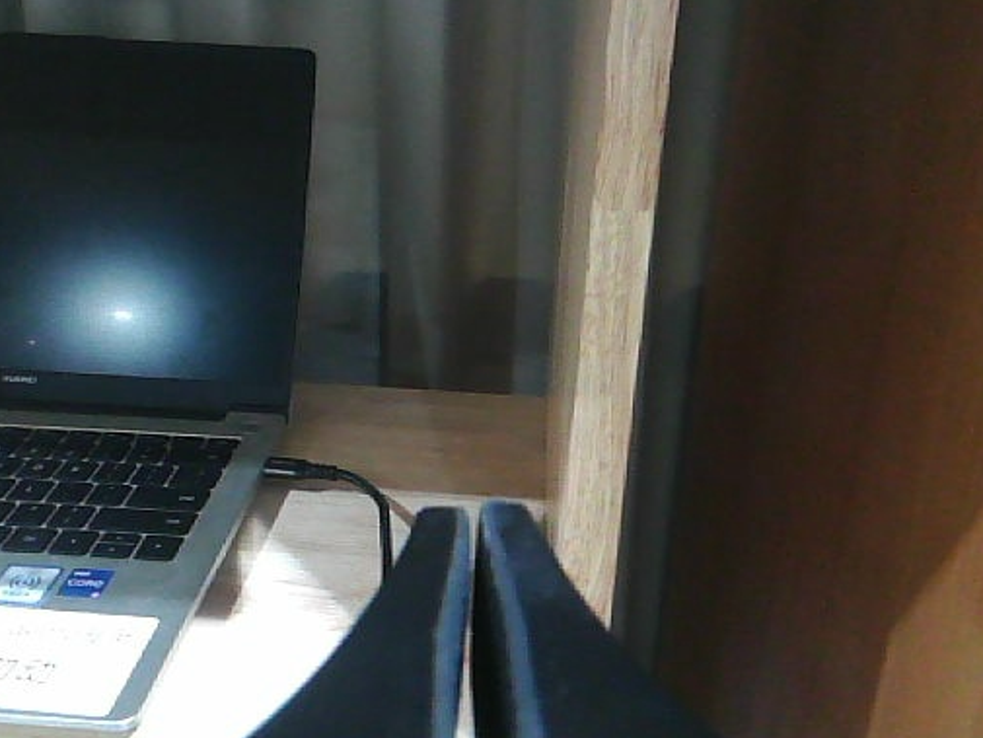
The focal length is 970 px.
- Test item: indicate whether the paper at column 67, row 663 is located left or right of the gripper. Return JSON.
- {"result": "left"}
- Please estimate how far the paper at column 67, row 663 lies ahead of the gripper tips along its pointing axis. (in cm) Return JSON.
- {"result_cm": 18.9}
